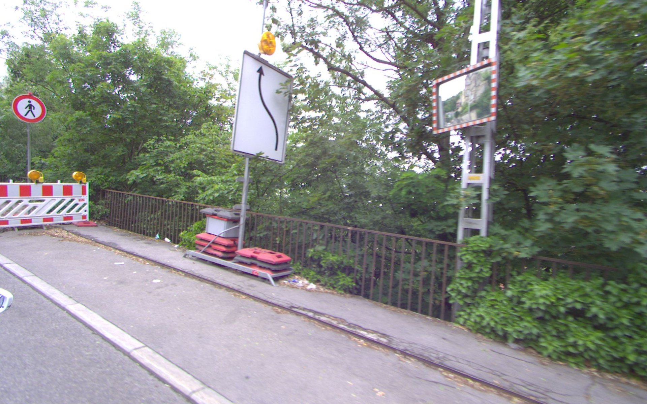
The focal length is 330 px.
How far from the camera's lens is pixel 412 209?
5552 millimetres

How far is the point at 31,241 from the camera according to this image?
6.69m

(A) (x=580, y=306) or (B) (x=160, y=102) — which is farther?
(B) (x=160, y=102)

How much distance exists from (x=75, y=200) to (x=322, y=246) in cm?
849

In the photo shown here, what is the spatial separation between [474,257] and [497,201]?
30.3 inches

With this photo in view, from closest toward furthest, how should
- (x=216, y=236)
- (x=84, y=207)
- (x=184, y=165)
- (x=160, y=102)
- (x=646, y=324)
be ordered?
(x=646, y=324), (x=216, y=236), (x=184, y=165), (x=84, y=207), (x=160, y=102)

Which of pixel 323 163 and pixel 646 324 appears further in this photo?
pixel 323 163

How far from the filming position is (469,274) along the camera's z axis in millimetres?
4018

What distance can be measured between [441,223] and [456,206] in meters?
1.04

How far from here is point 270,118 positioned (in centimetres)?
596

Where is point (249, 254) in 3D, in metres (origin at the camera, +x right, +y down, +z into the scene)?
(-1.24, 0.68, 5.42)

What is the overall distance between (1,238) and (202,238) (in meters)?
4.55

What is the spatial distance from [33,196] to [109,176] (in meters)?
1.98

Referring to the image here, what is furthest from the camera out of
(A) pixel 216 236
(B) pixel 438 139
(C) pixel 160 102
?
(C) pixel 160 102

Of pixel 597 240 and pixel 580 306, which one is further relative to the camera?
pixel 597 240

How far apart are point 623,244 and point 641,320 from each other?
71 centimetres

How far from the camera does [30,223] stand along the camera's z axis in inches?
302

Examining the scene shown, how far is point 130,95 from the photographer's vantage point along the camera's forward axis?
384 inches

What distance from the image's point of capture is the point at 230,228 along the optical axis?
580 cm

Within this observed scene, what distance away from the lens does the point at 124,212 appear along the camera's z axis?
9030 millimetres

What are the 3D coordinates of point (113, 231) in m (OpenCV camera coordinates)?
(-5.16, 0.48, 8.11)

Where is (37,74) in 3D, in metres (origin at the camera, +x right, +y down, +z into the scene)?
(-12.46, -5.70, 14.40)

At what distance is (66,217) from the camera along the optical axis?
8206mm
